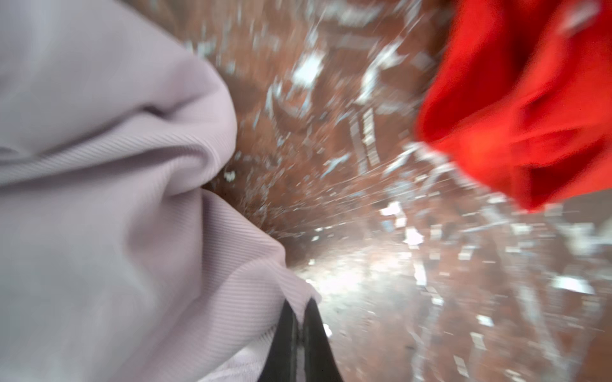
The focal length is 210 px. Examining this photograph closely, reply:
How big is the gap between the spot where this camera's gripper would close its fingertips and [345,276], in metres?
0.057

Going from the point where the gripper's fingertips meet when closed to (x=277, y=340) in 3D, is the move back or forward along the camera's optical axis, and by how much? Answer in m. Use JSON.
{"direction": "back", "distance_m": 0.024}

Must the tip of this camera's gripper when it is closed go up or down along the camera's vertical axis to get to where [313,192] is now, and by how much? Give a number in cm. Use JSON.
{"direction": "up", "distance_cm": 4.9}

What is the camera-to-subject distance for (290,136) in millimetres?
135

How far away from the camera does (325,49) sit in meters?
0.134

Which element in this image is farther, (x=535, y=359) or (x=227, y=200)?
(x=535, y=359)

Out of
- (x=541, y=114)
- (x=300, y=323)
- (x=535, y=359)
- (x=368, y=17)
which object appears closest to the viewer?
(x=300, y=323)

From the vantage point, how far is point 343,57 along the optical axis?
135mm

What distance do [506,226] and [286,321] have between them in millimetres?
170

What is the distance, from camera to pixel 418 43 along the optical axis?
0.456 ft

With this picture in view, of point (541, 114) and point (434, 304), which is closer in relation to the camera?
point (541, 114)

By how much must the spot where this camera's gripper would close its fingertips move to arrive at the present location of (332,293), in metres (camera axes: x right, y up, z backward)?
(0.020, -0.014, -0.050)

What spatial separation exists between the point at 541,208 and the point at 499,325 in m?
0.091

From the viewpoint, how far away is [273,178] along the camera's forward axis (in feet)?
0.446

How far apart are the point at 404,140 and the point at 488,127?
0.044 metres

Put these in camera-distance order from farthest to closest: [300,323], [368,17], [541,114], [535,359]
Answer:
[535,359] → [368,17] → [541,114] → [300,323]

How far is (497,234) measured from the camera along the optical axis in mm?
153

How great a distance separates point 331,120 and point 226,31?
0.080 m

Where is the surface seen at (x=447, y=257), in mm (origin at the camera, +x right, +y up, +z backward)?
(100, -44, -151)

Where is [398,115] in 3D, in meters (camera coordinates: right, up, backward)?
(0.061, 0.046, -0.141)

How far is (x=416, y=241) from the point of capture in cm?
14.8

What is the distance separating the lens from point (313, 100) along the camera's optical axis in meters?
0.135

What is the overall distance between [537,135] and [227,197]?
0.553 ft

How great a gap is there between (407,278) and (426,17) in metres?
0.162

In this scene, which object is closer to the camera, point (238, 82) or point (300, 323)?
point (300, 323)

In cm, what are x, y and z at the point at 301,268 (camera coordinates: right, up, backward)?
(-0.3, -4.8, -14.1)

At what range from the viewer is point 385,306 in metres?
0.148
